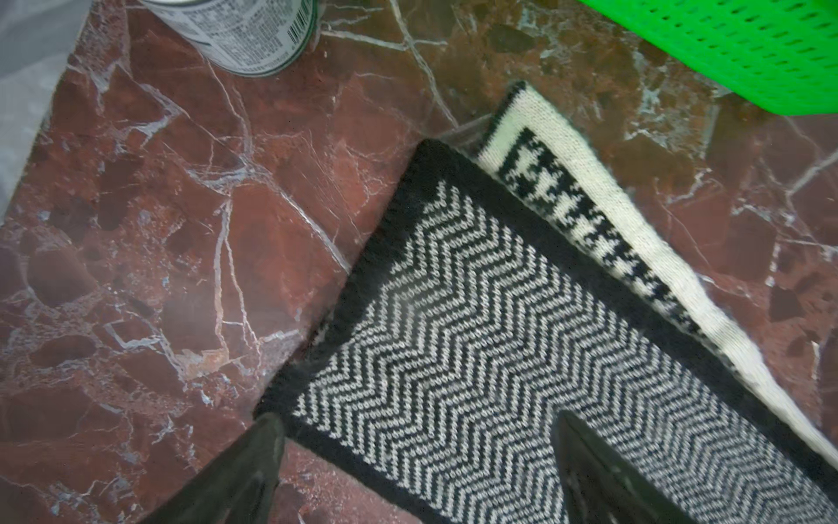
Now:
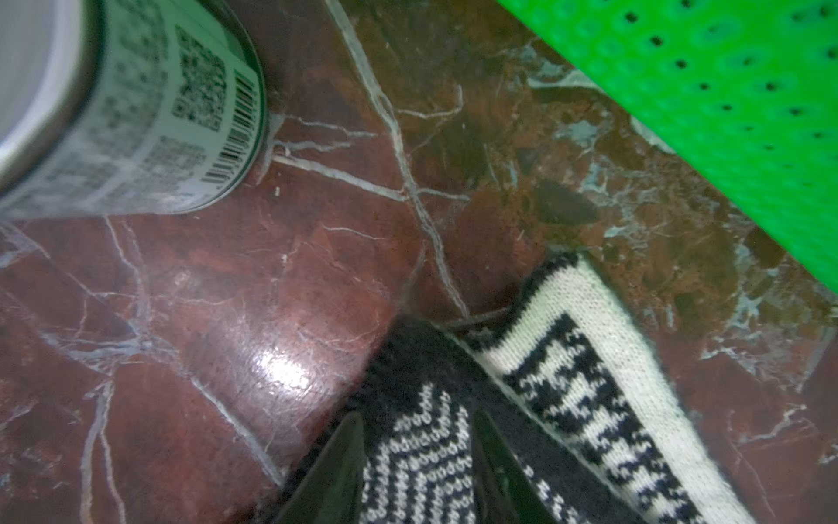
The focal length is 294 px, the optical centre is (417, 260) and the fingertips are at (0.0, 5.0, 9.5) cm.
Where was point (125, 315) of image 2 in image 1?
[237, 151]
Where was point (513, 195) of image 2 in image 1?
[475, 37]
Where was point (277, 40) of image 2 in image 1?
out of view
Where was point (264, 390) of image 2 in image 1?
[329, 196]
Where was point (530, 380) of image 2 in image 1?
[512, 174]
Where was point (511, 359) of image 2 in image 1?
[497, 159]
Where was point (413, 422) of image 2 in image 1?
[435, 207]
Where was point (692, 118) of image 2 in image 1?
out of view
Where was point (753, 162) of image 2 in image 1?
out of view
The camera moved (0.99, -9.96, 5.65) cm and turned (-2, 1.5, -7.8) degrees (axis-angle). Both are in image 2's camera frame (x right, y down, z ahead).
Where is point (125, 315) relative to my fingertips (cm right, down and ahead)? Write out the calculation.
In image 1: (237, 151)
Lens distortion: small
With the camera's turn undone = (237, 151) rotated by (2, -1.5, 7.8) degrees = (241, 112)
Shift in y = 112 - 315 = -203 px
Pixels from centre = 112 - 260 = -148 px
Depth = (focal length * move down - pixels from centre * move ahead) / shift = (294 * (-9.96) - (-148) * 5.65) / (-203) = (-2928.24 - (-836.2)) / (-203) = -2092.04 / (-203) = 10.3 cm
Right of the camera = (x - centre x) * depth / focal length = (125 - 417) * 10.3 / 294 = -10.2 cm
Down from the camera = (y - centre y) * depth / focal length = (315 - 260) * 10.3 / 294 = 1.9 cm
Offset = (right, down, depth) - fingertips = (-10.2, 1.9, 10.3) - (0.0, 5.0, 9.5) = (-10.2, -3.1, 0.8) cm
Between the fingers? no
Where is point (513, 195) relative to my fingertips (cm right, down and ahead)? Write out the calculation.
In image 1: (475, 37)
Lens distortion: small, but non-square pixels can throw off triangulation
Depth by eye ≈ 11.2 cm
Right of the camera ≈ 3.7 cm
Down from the camera ≈ -2.3 cm
Offset = (right, down, depth) - fingertips = (3.7, -2.3, 11.2) - (0.0, 5.0, 9.5) = (3.7, -7.3, 1.7) cm
Between the fingers? no
